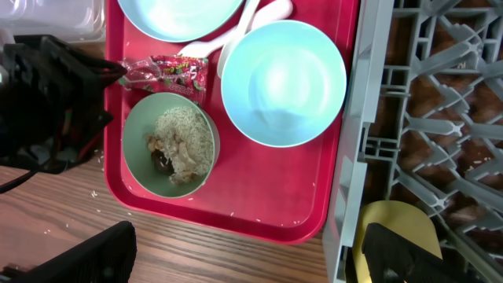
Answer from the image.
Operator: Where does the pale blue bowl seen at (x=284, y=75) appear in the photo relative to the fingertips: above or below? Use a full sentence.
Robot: The pale blue bowl seen at (x=284, y=75) appears above the fingertips in the photo.
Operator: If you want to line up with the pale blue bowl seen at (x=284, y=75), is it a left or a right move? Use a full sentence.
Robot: Relative to my fingers, the pale blue bowl seen at (x=284, y=75) is on my right.
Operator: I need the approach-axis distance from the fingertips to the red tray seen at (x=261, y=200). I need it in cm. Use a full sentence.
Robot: The approach-axis offset between the TCP and the red tray seen at (x=261, y=200) is 18.1 cm.
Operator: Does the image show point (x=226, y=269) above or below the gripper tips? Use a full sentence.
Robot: In the image, point (x=226, y=269) is below the gripper tips.
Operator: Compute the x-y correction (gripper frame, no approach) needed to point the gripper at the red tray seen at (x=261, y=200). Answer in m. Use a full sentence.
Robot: The gripper should go 0.014 m to the right and 0.123 m down.
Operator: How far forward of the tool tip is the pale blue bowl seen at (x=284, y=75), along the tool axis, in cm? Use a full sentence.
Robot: The approach depth from the fingertips to the pale blue bowl seen at (x=284, y=75) is about 21.8 cm.
